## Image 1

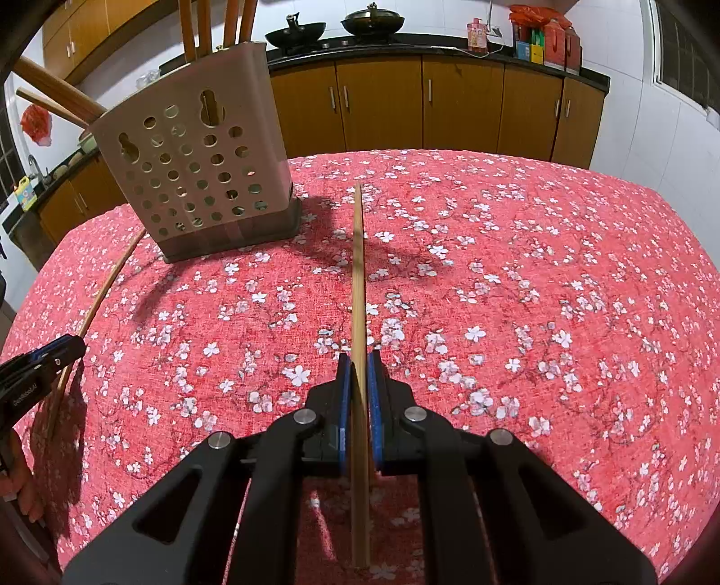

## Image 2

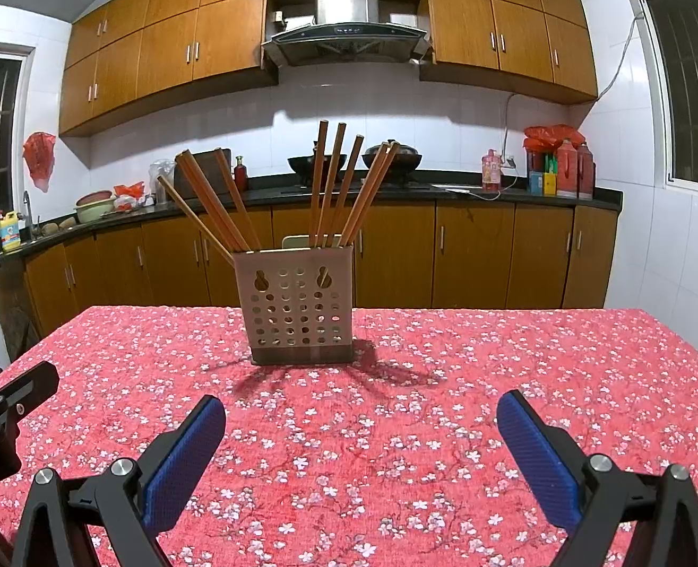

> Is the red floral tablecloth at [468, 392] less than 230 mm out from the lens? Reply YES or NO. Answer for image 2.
NO
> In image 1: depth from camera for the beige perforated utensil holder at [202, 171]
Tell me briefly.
Roughly 152 mm from the viewpoint.
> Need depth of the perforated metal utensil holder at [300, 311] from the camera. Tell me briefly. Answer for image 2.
Roughly 372 mm.
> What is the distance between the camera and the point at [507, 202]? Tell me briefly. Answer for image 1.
About 218 mm from the camera.
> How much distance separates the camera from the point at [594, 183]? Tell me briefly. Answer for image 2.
Roughly 1613 mm.
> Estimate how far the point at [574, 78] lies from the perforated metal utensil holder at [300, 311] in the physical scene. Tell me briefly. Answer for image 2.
About 2190 mm.
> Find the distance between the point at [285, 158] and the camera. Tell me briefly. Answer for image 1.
The camera is 190 mm from the point at [285, 158].
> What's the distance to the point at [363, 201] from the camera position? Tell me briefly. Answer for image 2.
315 mm from the camera.
